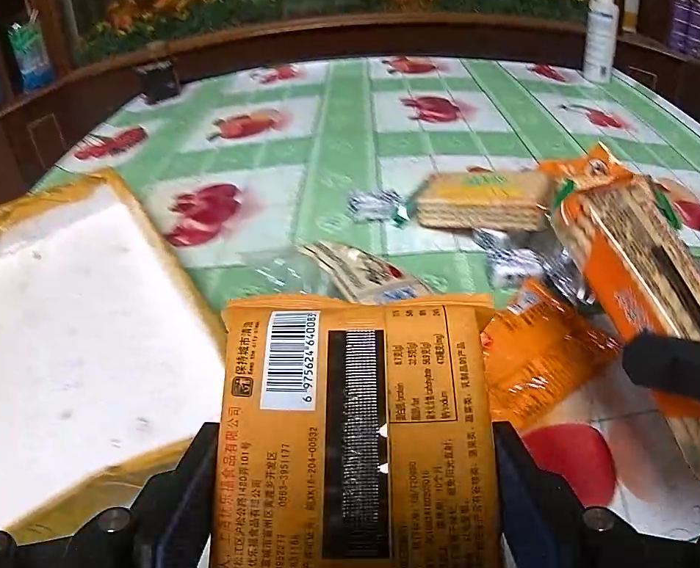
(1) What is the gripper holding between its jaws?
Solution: An orange packet with a barcode
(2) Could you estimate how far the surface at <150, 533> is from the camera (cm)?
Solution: 6.9 centimetres
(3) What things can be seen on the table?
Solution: There are several packaged snacks, small silvery wrapped pieces, a shallow white tray with a yellowish rim, a small dark object and a white bottle towards the back.
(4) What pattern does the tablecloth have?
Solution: It has green and white checks with red fruit printed on it.
